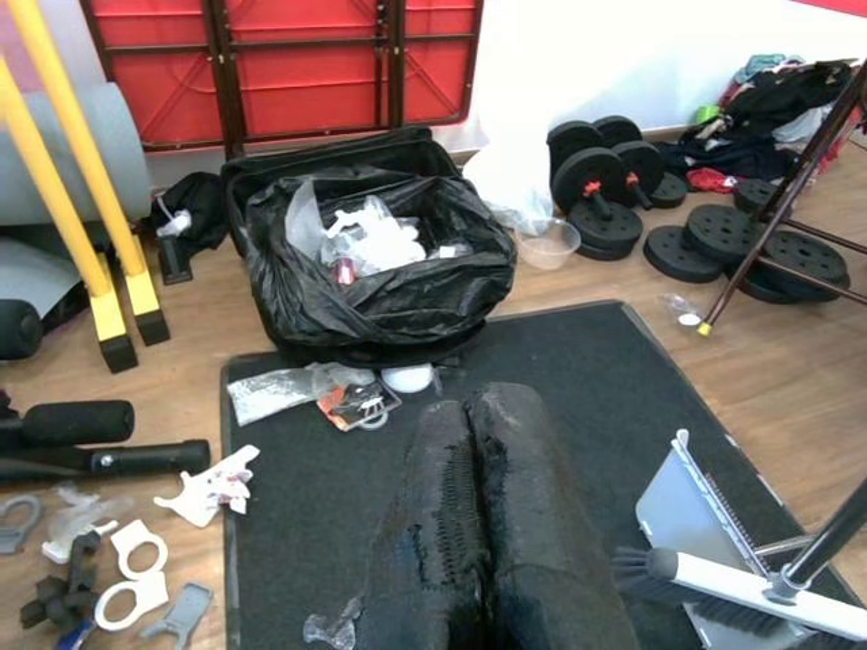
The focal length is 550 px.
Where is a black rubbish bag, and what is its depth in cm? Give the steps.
Position in the image: (408, 314)
Edge pixels: (248, 266), (514, 266)
Size in the image = 514 − 248 = 266 px
True size ≈ 45.7 cm
Depth = focal length × true size / size in the image = 550 × 45.7 / 266 = 94.5 cm
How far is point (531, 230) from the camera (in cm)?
136.0
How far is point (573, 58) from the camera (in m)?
1.429
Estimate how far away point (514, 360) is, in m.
1.078
